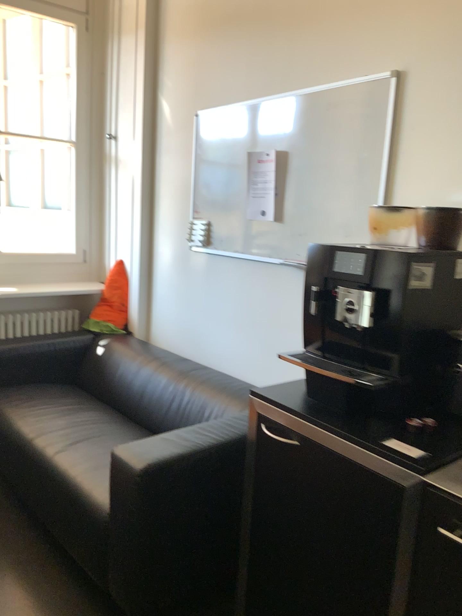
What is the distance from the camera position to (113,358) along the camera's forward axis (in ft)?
9.41

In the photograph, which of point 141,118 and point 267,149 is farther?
point 141,118

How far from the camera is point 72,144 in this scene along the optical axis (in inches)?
135

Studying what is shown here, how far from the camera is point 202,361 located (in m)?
2.76

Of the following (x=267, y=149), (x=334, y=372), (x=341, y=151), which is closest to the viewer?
(x=334, y=372)

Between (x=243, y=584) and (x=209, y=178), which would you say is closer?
(x=243, y=584)

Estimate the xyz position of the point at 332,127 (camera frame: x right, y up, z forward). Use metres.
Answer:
(0.38, 0.68, 1.95)

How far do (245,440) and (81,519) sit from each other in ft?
2.36

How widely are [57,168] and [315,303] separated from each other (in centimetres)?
282

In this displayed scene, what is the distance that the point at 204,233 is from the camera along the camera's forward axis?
8.69 ft

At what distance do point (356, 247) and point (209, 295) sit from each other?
1345 mm

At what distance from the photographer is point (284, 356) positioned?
156 centimetres

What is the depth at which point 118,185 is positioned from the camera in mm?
3408

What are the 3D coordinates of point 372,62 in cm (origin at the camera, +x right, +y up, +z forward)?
(50, 86, 181)

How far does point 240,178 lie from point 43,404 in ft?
4.85

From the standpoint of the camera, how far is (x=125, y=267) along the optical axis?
129 inches

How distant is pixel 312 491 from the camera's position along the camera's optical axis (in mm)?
1360

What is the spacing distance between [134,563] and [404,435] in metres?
0.94

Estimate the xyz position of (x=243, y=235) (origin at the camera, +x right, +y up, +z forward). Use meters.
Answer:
(0.05, 0.33, 2.40)

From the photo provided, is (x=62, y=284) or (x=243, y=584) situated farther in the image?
(x=62, y=284)

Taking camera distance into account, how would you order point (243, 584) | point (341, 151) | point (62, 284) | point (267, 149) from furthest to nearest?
point (62, 284), point (267, 149), point (341, 151), point (243, 584)

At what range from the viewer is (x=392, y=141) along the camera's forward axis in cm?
177

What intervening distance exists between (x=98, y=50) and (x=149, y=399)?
2348 mm
